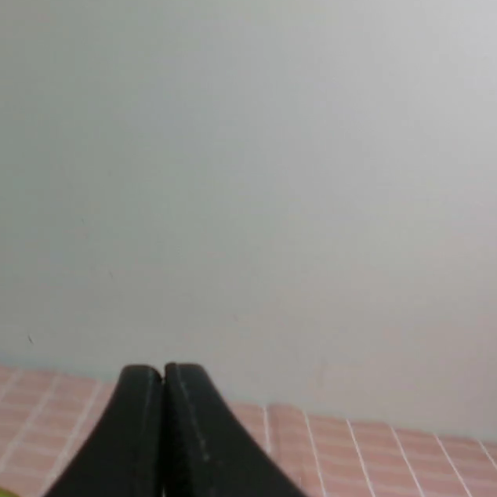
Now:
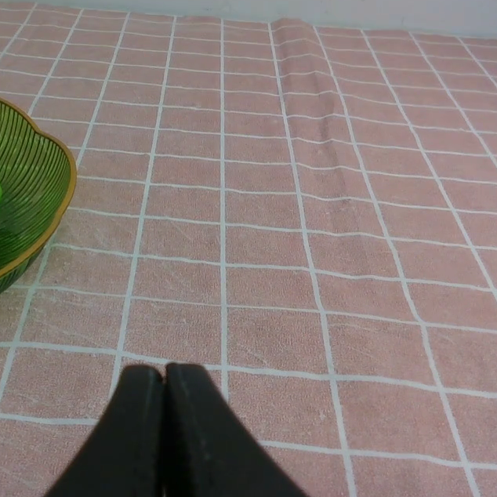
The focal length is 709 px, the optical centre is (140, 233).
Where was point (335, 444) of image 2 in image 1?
out of view
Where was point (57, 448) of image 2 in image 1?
out of view
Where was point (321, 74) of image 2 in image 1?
[309, 469]
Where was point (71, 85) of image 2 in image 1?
hidden
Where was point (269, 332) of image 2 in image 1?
out of view
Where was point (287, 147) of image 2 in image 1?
out of view
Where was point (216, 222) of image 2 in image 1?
out of view
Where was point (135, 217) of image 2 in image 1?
out of view
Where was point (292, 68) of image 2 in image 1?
[283, 459]
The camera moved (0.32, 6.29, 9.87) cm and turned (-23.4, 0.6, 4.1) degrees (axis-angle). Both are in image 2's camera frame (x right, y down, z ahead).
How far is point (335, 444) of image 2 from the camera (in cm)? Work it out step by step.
Same point in image 1: out of view, so can't triangulate
Depth: about 29.6 cm
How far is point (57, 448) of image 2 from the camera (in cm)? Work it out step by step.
Same point in image 1: out of view, so can't triangulate
Depth: about 28.5 cm
